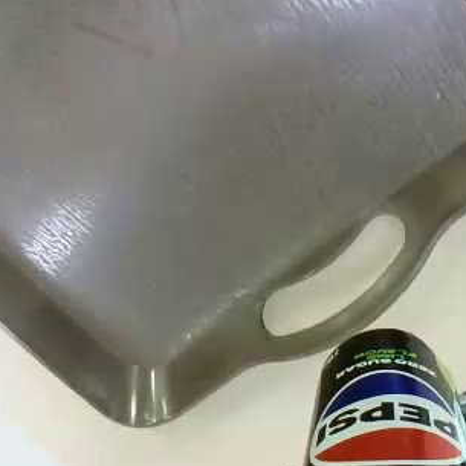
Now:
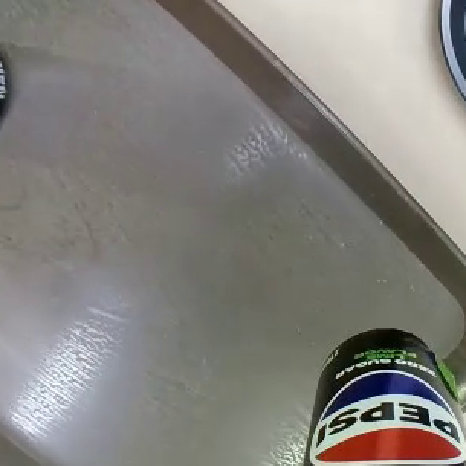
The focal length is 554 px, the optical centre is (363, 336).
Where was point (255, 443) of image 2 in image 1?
[248, 211]
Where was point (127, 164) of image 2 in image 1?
out of view
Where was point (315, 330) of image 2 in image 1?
[340, 68]
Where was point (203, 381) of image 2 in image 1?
[198, 121]
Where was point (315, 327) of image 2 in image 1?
[340, 64]
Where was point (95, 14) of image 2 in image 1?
out of view
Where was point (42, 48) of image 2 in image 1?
out of view
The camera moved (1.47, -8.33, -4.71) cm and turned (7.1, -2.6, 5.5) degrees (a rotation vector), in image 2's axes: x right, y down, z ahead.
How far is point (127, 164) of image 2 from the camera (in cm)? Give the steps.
In image 1: out of view, so can't triangulate
Depth ≈ 23.2 cm
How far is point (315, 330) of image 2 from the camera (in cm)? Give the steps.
In image 1: (340, 68)
Lens distortion: too large to triangulate
Depth ≈ 27.8 cm
